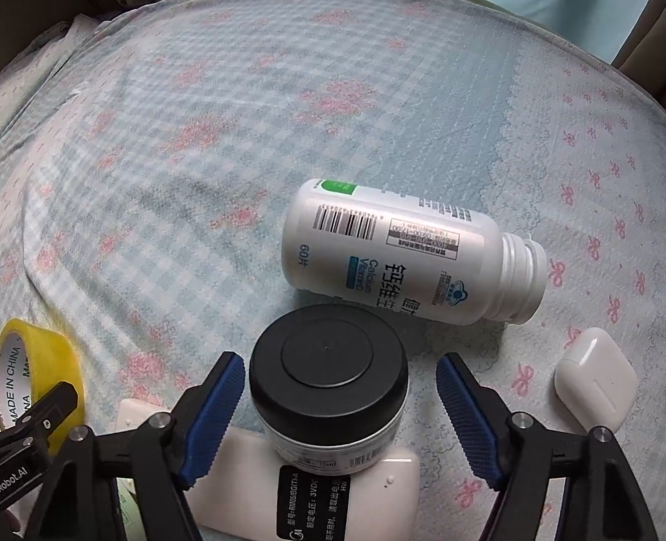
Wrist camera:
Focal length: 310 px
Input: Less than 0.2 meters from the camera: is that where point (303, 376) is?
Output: Yes.
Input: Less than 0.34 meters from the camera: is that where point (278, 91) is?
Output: Yes.
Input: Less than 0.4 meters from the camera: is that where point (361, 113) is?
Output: Yes.
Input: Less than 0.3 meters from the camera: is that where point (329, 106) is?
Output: Yes.
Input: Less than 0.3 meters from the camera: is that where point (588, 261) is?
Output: Yes.
